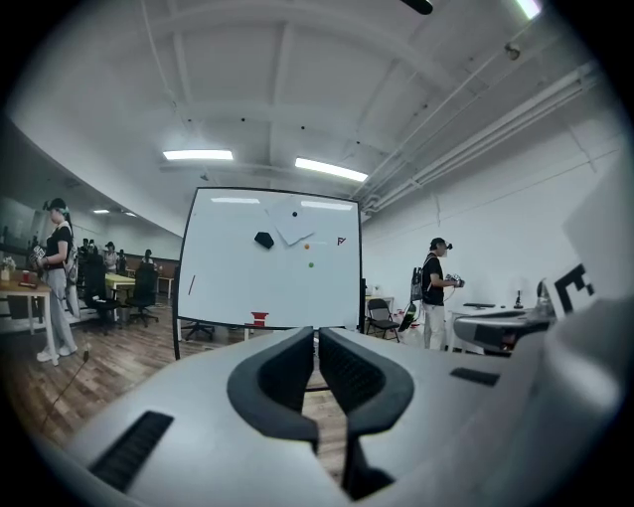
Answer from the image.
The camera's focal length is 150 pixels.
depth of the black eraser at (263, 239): 883 mm
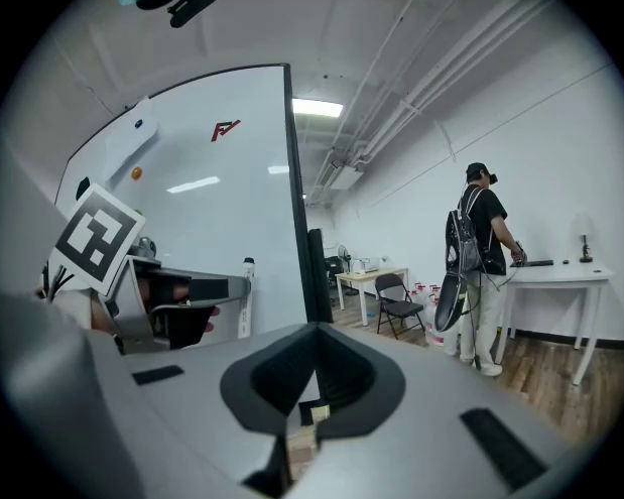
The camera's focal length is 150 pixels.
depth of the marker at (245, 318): 161 mm
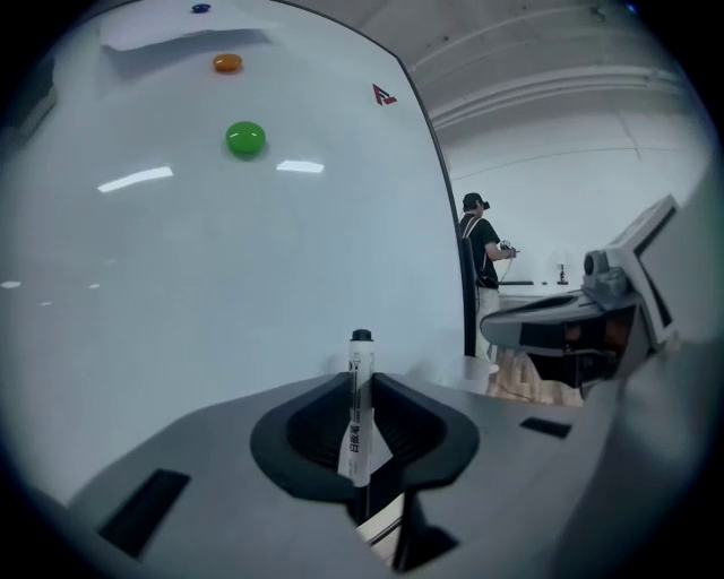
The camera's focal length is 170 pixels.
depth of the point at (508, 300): 1290 mm
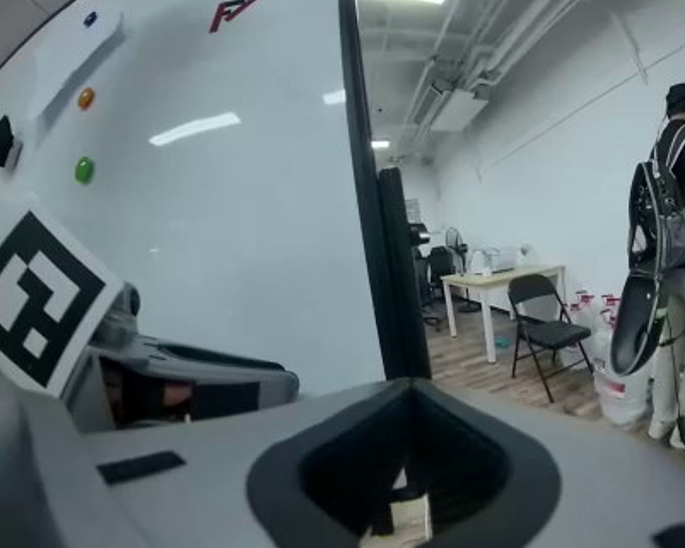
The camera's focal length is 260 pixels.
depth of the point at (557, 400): 1216 mm
